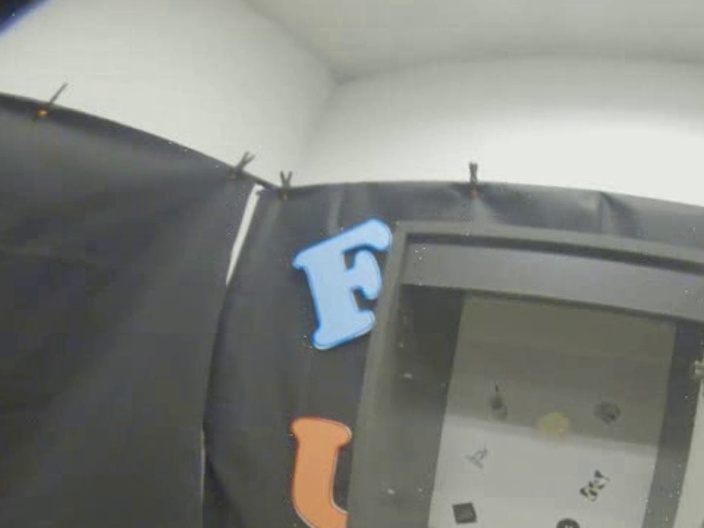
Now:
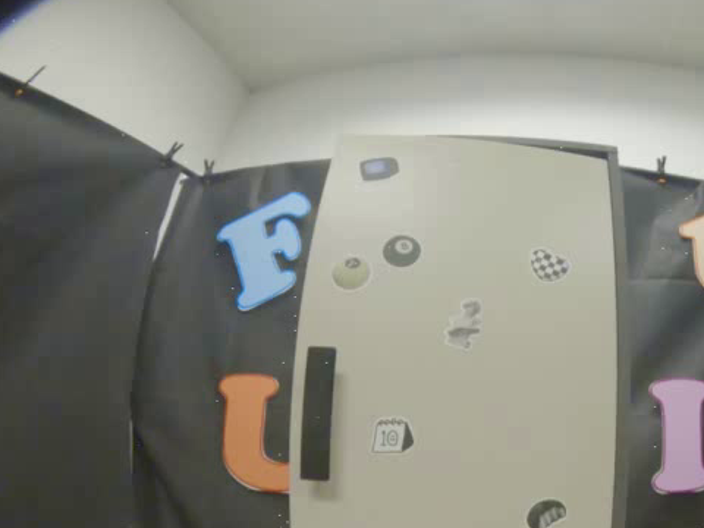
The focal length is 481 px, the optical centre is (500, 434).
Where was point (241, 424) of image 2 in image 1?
[312, 469]
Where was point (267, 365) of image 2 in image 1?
[341, 411]
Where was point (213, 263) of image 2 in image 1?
[290, 291]
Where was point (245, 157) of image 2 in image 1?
[325, 170]
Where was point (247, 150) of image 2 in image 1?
[328, 160]
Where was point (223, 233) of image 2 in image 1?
[300, 260]
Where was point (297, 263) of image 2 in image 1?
[375, 302]
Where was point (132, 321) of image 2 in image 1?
[203, 350]
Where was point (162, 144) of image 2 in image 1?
[230, 155]
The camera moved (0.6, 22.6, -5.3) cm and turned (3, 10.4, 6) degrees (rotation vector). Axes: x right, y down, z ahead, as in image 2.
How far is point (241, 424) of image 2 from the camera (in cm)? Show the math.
In image 1: (312, 469)
Lens distortion: too large to triangulate
Depth ≈ 99.5 cm
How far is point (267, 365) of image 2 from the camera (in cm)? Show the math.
In image 1: (341, 411)
Lens distortion: too large to triangulate
Depth ≈ 100.1 cm
